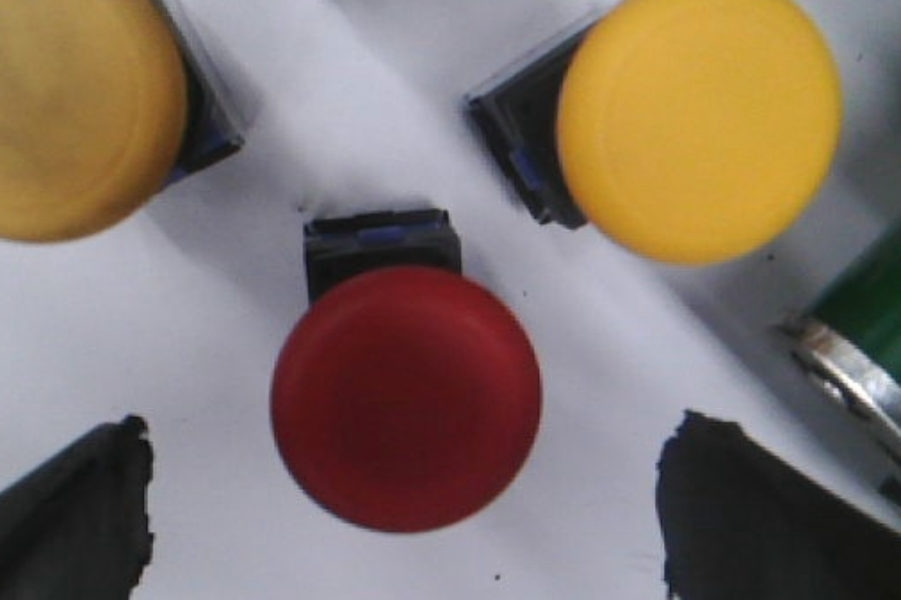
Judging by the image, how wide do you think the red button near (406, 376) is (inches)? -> The true width of the red button near (406, 376) is 1.5 inches.
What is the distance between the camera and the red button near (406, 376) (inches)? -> The z-distance from the camera to the red button near (406, 376) is 4.7 inches.
